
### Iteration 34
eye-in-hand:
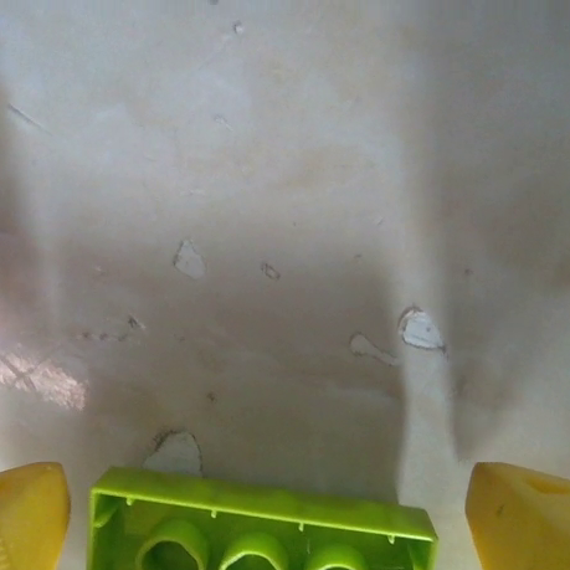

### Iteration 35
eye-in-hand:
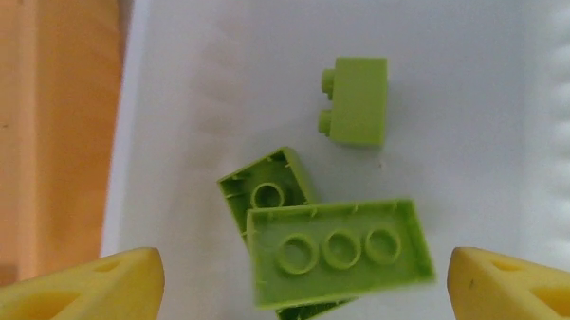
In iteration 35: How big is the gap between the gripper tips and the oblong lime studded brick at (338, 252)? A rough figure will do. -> The fingertips are 1 in from the oblong lime studded brick at (338, 252).
